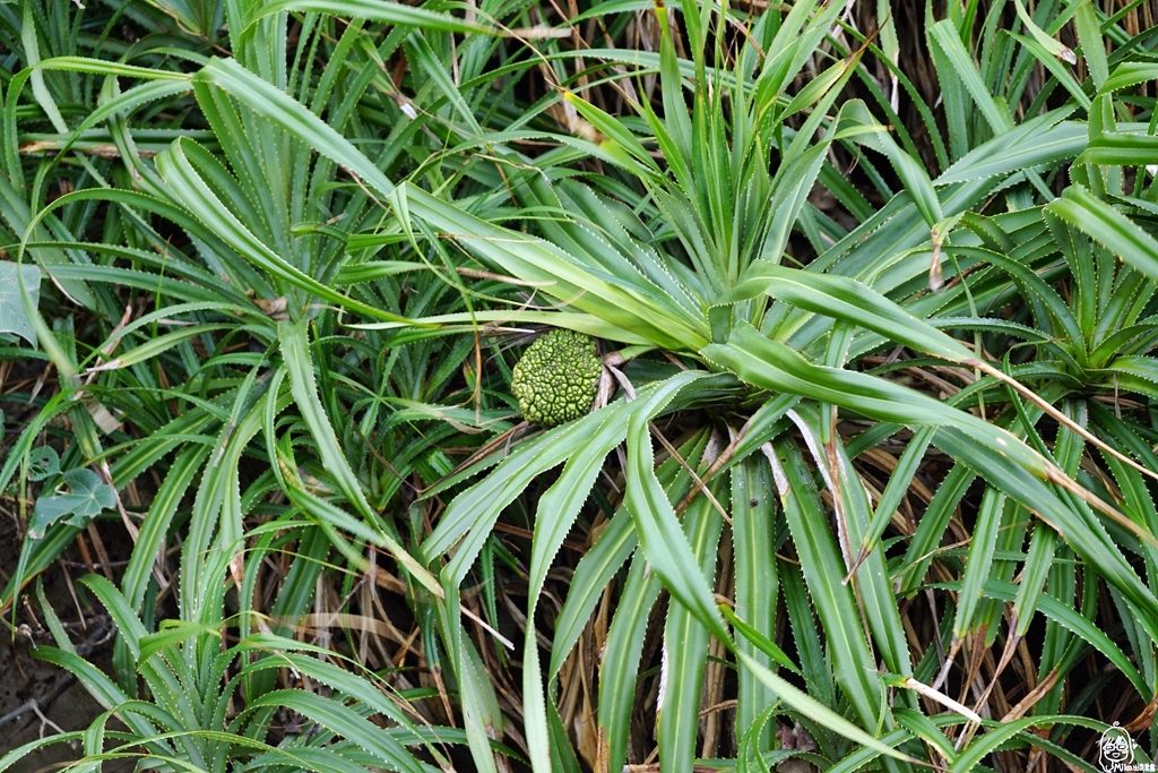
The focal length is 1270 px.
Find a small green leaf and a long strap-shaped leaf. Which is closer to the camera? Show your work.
Small green leaf: pixel (74, 501), depth ≈ 233.2 cm
Long strap-shaped leaf: pixel (331, 440), depth ≈ 209.9 cm
Compare the depths: 209.9 < 233.2
Closer: long strap-shaped leaf
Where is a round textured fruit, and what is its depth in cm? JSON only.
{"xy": [558, 378], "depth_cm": 211.3}
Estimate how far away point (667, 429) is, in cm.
230.8
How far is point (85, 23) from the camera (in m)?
2.609
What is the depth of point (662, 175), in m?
2.116
